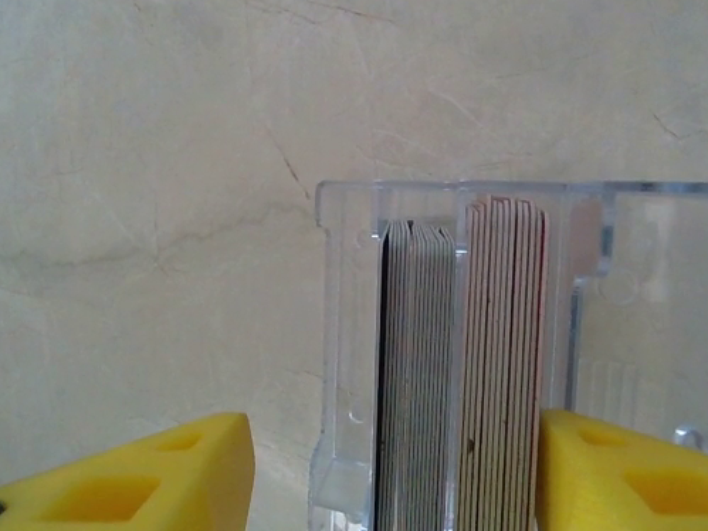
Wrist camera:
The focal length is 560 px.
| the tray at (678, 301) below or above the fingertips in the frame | above |
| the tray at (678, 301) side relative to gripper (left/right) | right |
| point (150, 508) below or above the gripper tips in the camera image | below |
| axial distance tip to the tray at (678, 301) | 7 centimeters |
